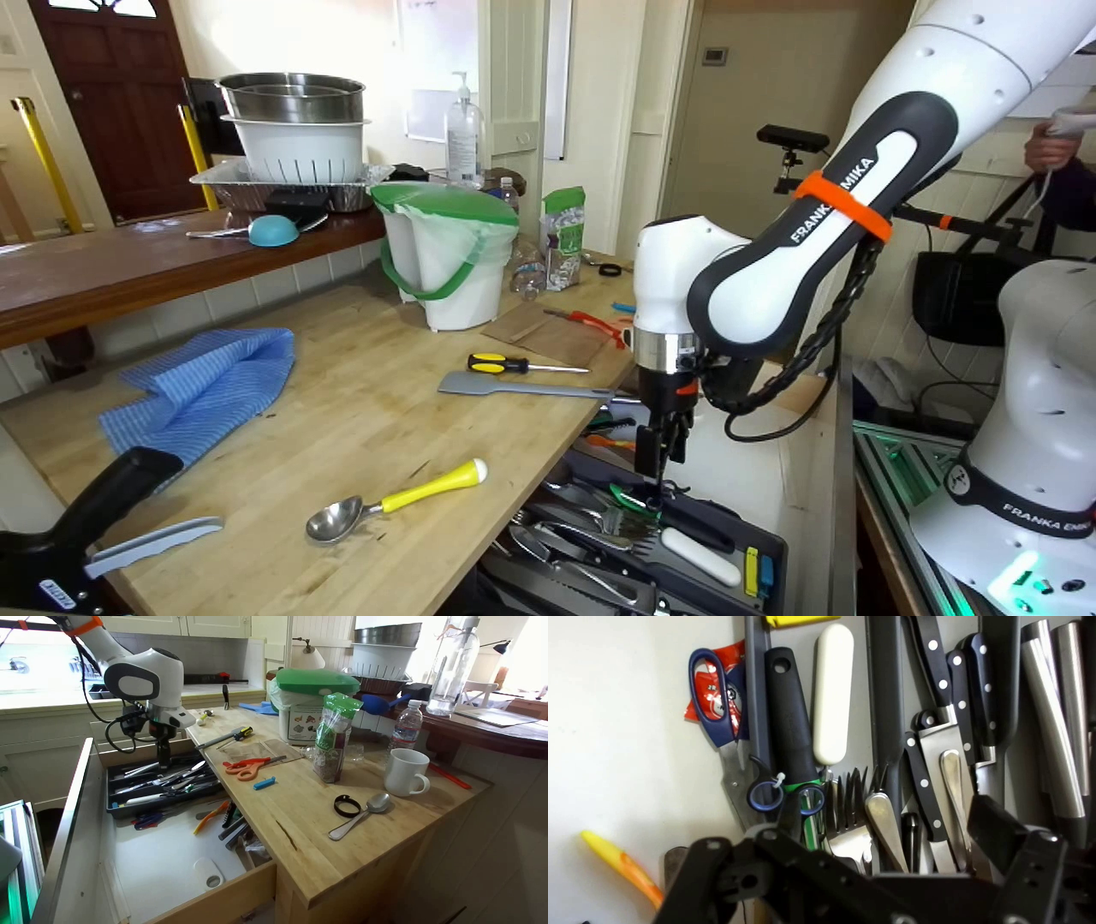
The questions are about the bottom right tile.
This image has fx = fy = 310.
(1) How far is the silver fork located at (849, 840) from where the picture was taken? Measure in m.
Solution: 0.287 metres.
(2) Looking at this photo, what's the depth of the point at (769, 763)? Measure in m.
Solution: 0.243 metres.
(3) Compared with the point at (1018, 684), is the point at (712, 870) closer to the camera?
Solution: Yes.
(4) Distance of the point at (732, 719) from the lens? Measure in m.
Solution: 0.264 metres.
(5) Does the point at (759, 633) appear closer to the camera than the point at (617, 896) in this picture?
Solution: Yes.
